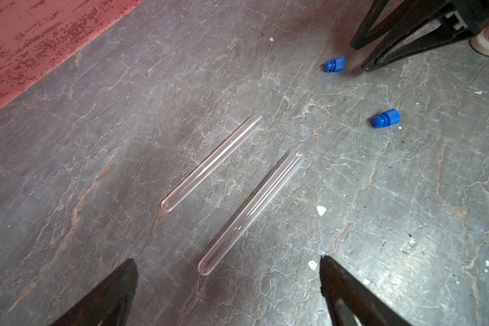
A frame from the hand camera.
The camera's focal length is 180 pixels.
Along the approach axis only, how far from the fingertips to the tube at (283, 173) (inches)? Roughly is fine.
4 inches
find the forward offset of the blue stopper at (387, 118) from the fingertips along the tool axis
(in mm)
132 millimeters
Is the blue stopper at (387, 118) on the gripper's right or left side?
right
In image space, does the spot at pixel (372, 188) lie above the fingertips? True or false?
true
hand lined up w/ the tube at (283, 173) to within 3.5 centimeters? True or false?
false
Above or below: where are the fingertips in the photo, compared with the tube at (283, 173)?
below
